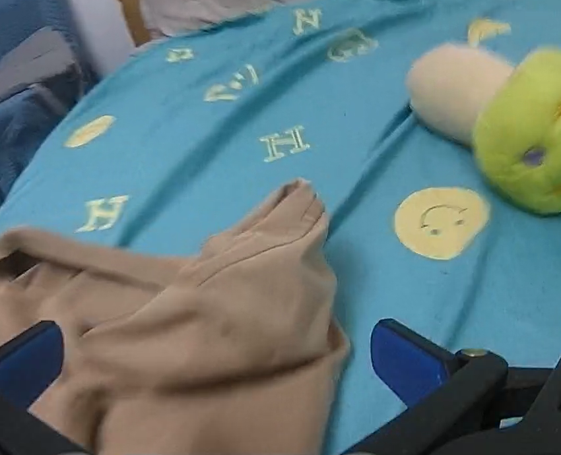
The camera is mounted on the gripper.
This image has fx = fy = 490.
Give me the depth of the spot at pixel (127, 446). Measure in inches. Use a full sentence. Measured from the camera, the spot at pixel (127, 446) is 8.2 in away.
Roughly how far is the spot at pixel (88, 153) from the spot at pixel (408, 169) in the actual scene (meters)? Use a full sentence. The straight-line distance between the spot at pixel (88, 153) and the spot at pixel (408, 169) is 0.366 m.
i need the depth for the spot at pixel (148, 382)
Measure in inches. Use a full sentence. In this image, the depth of the spot at pixel (148, 382) is roughly 8.9 in.
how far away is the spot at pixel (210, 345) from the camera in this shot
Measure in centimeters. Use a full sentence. The spot at pixel (210, 345) appears at a camera distance of 21.9 cm.
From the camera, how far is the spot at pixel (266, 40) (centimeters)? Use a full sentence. The distance from the camera to the spot at pixel (266, 40) is 64.7 cm.
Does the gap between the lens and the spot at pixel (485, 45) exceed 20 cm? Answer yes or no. Yes
